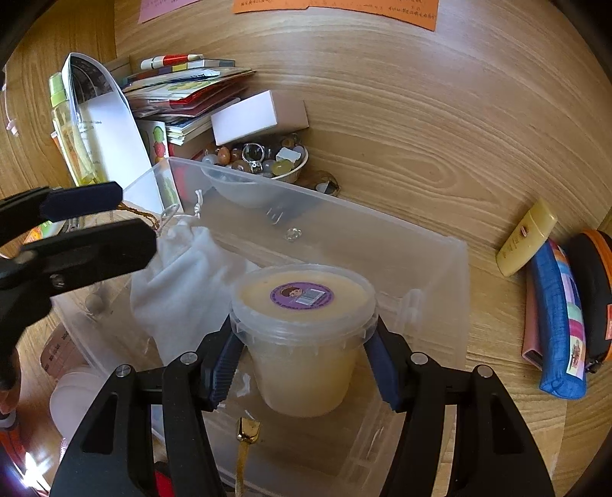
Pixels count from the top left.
Query: What's the 3D distance pixel (256, 210) to pixel (206, 271)? Tell me briefly.
Result: Roughly 76 mm.
Query: how far away is pixel (398, 188) from the camera in this shot
Tell me briefly.
Result: 249 mm, roughly.
Query: Which one's nearer, pixel (266, 242) or pixel (206, 271)? Answer in a sentence.
Result: It looks like pixel (206, 271) is nearer.
Query: Depth to pixel (206, 393), please. Tell me briefly.
Result: About 62 mm from the camera.
Query: Depth estimate for pixel (256, 210), please. Answer in a sentence.
Result: I'd say 195 mm.
